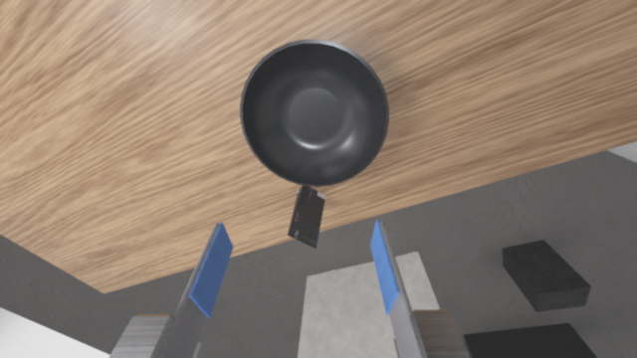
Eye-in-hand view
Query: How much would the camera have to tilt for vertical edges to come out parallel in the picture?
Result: 56°
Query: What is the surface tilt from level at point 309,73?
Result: 31°
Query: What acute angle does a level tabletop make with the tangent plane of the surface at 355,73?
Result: 50°
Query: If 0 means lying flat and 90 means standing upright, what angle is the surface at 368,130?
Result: 47°
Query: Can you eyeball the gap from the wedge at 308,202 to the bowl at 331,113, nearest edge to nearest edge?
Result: 3.2 cm
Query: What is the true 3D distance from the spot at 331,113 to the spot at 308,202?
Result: 12.6 cm
